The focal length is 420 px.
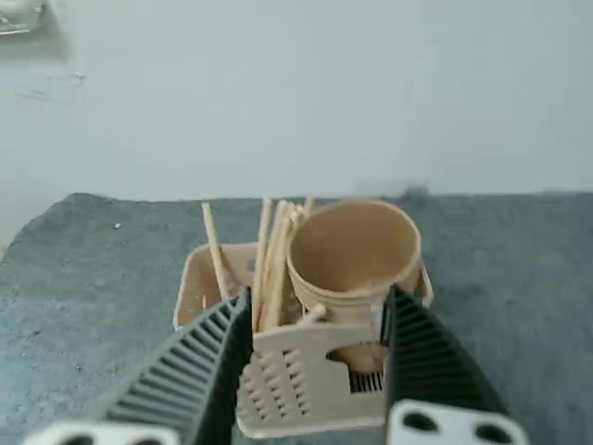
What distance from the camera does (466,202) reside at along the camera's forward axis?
19.49 inches

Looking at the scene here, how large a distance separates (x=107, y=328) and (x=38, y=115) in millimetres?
305

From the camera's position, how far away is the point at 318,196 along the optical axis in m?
0.572

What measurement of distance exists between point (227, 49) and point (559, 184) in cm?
42.1

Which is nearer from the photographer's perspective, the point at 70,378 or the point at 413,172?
the point at 70,378

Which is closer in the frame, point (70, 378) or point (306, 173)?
point (70, 378)

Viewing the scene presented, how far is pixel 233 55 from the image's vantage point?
45.2 cm

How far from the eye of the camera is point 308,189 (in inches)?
22.32

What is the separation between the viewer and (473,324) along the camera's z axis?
0.383 meters

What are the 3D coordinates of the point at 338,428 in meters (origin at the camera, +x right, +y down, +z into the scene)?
(0.033, 0.155, 0.321)

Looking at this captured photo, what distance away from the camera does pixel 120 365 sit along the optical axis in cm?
40.0

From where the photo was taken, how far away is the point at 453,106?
45.9cm

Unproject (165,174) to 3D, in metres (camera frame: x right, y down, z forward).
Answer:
(-0.180, -0.071, 0.581)

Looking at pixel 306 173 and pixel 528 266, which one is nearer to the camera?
pixel 528 266

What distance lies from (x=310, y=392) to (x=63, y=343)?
11.12 inches

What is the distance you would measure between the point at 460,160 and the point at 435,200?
0.057 meters

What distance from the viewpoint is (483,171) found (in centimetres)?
51.1

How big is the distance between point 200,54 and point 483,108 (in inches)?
12.31

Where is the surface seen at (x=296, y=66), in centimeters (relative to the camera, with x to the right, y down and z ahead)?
(0.2, -17.2, 45.1)

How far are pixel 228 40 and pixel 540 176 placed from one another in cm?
39.5

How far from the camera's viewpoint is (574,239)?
0.440 m
